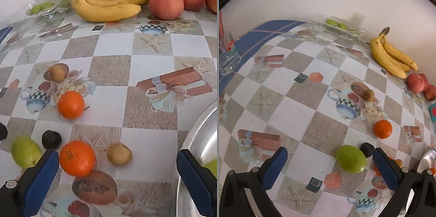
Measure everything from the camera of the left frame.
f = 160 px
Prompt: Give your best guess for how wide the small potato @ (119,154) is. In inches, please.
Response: 1.1 inches.

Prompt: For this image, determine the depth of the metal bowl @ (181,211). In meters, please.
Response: 0.116 meters.

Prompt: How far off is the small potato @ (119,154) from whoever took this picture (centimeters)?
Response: 15.9 centimeters.

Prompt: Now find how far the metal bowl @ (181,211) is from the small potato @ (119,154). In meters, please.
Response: 0.084 meters.

